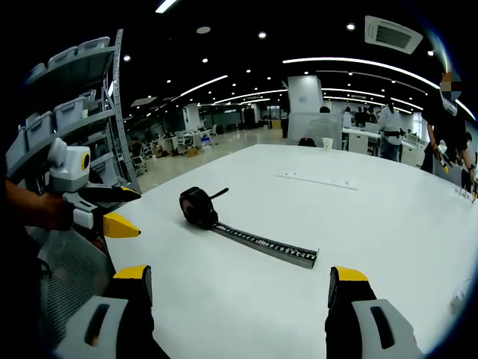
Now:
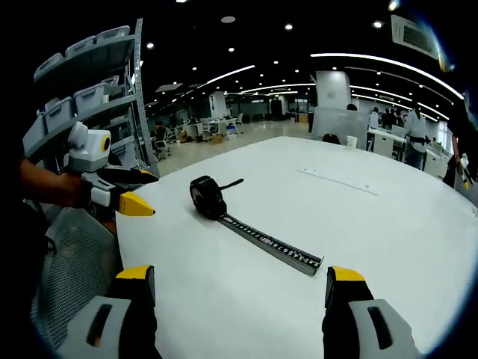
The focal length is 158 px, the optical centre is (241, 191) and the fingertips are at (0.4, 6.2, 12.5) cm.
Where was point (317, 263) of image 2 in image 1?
[313, 255]
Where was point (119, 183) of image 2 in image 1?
[101, 203]
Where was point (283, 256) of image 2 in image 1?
[280, 254]
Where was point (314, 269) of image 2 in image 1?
[312, 262]
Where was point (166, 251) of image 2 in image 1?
[163, 264]
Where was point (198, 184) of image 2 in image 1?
[188, 195]
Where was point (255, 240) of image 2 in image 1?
[251, 243]
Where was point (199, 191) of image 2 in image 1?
[190, 202]
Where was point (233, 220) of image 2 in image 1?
[226, 227]
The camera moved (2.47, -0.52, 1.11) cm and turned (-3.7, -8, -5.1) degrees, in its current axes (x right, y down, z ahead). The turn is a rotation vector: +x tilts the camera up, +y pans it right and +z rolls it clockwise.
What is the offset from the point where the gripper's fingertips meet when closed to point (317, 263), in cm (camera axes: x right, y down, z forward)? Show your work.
Match in image 1: (313, 255)
Lens distortion: too large to triangulate
Depth: about 19.6 cm
Right of the camera: about 11.1 cm
Down from the camera: about 10.4 cm
Offset = (right, down, depth) - fingertips = (11.1, 10.4, 19.6) - (0.4, 6.2, 12.5) = (10.7, 4.2, 7.1) cm
Between the fingers? no
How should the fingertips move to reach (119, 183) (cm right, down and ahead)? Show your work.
Match in image 1: (101, 203)
Lens distortion: too large to triangulate
Depth: about 23.3 cm
Right of the camera: about -22.8 cm
Down from the camera: about -1.5 cm
Offset = (right, down, depth) - fingertips = (-22.8, -1.5, 23.3) - (0.4, 6.2, 12.5) = (-23.2, -7.7, 10.8) cm
Between the fingers? no
